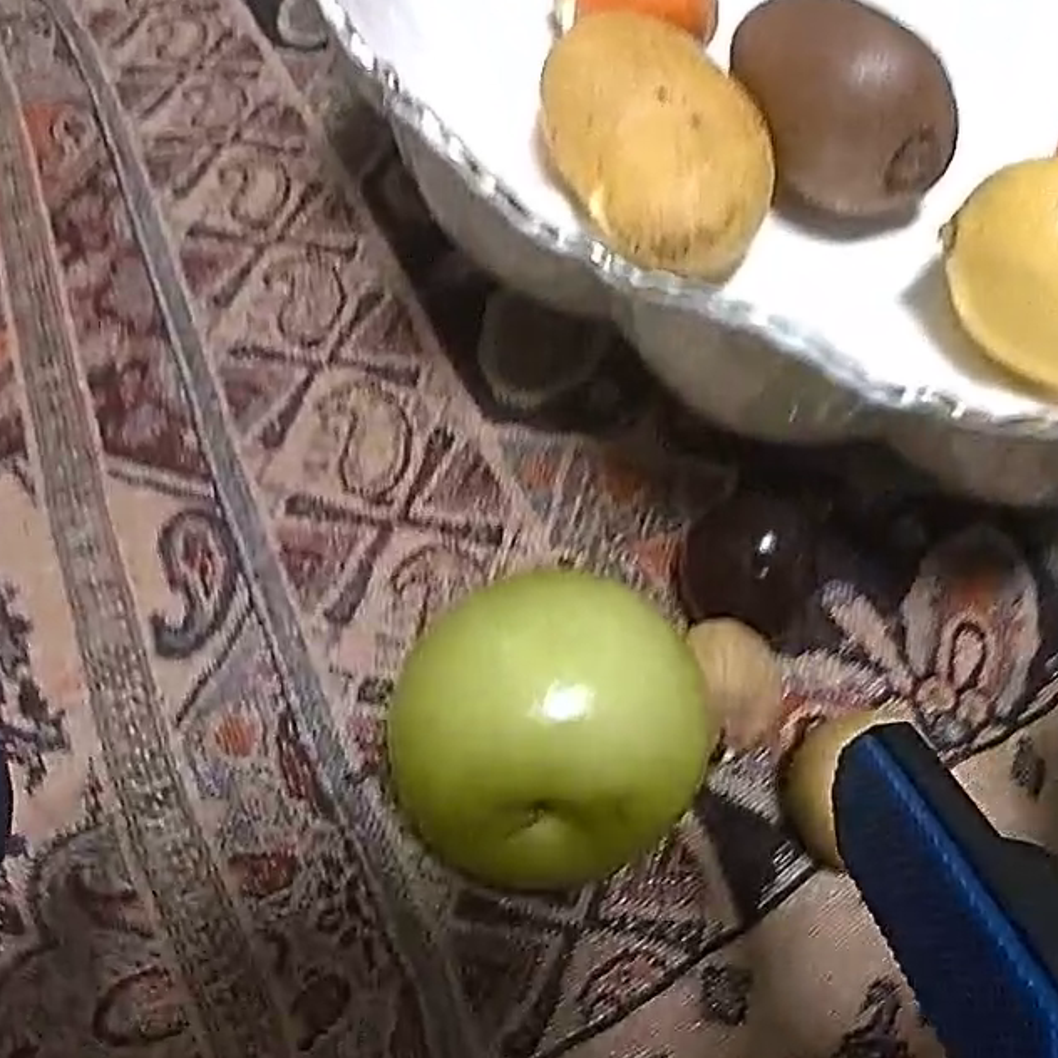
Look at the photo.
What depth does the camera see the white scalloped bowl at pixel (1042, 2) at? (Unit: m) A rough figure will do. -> around 0.28 m
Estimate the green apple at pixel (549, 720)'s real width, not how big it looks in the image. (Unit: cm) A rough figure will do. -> around 5 cm
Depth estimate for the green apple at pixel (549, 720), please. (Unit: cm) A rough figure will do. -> around 13 cm
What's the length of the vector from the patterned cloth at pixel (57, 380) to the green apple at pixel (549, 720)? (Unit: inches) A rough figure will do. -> around 5 in
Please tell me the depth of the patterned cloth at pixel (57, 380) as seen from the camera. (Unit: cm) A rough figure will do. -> around 21 cm
